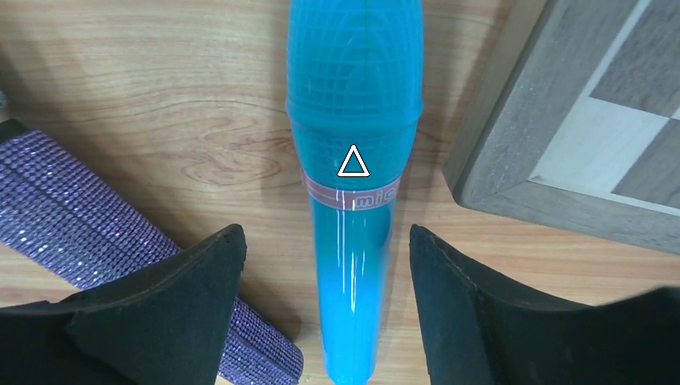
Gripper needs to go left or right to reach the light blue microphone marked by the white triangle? Right.
